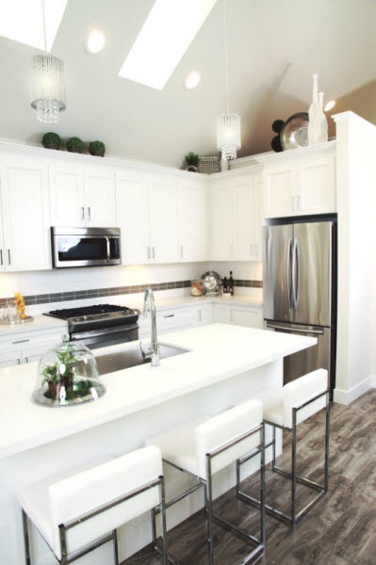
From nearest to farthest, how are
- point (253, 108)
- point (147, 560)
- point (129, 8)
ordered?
point (147, 560), point (129, 8), point (253, 108)

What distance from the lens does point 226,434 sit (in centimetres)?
167

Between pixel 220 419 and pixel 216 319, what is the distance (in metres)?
3.35

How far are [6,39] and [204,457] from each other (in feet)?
11.3

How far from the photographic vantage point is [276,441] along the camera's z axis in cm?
277

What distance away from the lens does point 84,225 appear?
409 cm

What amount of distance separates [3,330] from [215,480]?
6.79ft

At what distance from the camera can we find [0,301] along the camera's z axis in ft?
12.6

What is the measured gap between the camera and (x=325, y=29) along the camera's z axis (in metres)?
3.97

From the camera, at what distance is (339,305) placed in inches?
145

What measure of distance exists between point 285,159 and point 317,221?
721mm

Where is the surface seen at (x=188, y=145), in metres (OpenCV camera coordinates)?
(0.01, -1.76, 5.06)

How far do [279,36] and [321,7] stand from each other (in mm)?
443

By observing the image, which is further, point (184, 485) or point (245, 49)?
point (245, 49)

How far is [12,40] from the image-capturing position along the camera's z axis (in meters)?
3.18

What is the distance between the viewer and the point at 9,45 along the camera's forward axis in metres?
3.19

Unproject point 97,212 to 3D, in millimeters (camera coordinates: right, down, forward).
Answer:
(-960, -745, 4176)

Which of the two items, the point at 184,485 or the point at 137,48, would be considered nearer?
the point at 184,485

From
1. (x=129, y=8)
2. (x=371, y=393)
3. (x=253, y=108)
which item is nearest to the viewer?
(x=129, y=8)

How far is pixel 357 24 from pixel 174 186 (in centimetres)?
254

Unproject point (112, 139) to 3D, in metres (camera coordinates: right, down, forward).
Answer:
(-0.84, -1.59, 4.38)

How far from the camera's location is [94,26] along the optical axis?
3330 millimetres

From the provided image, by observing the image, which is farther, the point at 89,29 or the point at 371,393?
the point at 371,393
